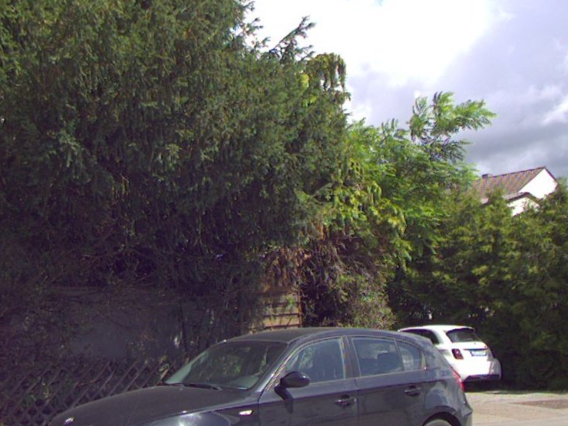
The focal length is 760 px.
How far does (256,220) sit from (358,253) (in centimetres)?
245

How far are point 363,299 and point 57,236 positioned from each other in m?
5.04

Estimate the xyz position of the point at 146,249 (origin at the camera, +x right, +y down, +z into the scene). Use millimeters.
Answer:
(-1796, 448, 9796)

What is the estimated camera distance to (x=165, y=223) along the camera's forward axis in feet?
30.3

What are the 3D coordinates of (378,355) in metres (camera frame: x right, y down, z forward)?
(0.87, 1.31, 7.41)

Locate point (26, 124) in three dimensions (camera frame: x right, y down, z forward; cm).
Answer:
(-276, -93, 791)

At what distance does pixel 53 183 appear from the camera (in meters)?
8.67

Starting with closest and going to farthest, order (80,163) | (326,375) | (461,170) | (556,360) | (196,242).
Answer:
(326,375)
(80,163)
(196,242)
(461,170)
(556,360)

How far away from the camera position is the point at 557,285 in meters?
18.8

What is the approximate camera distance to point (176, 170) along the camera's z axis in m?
8.71

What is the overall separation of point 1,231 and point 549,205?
14929 mm

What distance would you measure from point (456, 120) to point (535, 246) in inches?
195

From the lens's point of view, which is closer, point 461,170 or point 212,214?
point 212,214

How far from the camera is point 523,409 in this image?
1253 centimetres

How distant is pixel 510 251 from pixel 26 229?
13756mm

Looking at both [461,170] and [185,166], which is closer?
[185,166]

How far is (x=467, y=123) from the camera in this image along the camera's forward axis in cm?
1507

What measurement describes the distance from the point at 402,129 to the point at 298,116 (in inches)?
278

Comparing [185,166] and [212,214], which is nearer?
[185,166]

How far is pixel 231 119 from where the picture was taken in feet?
27.1

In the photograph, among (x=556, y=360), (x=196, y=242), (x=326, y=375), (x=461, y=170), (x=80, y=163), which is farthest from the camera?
(x=556, y=360)

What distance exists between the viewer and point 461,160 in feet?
48.9

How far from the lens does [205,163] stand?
872 cm
